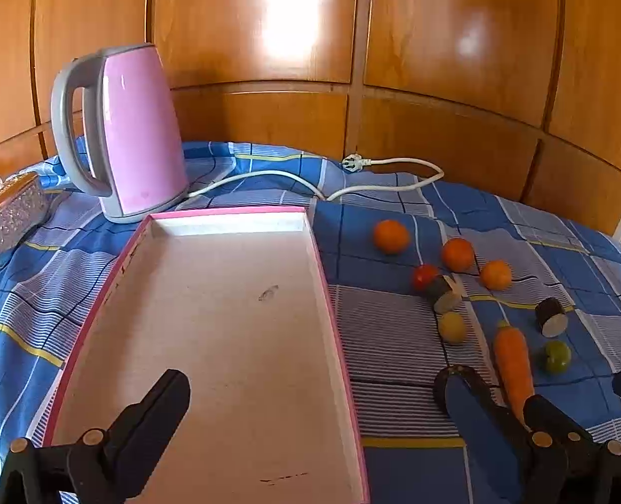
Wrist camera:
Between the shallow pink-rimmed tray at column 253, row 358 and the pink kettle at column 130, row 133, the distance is 31.1 centimetres.
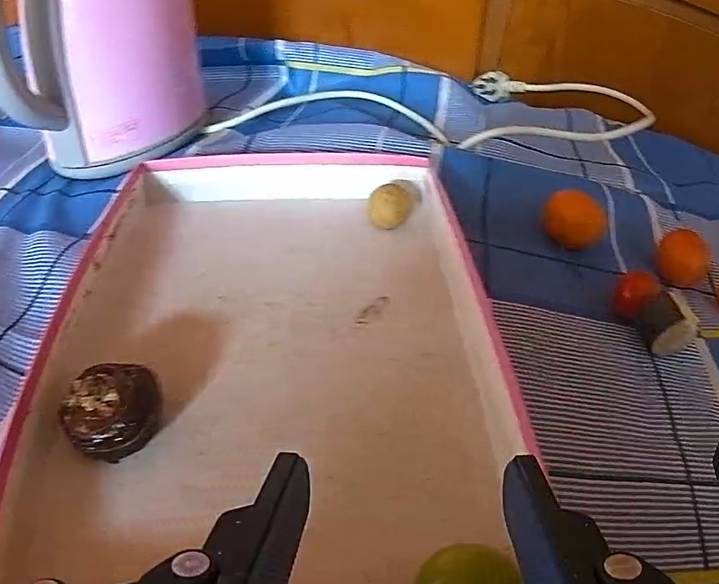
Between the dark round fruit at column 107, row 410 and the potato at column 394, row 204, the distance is 19.1 centimetres.
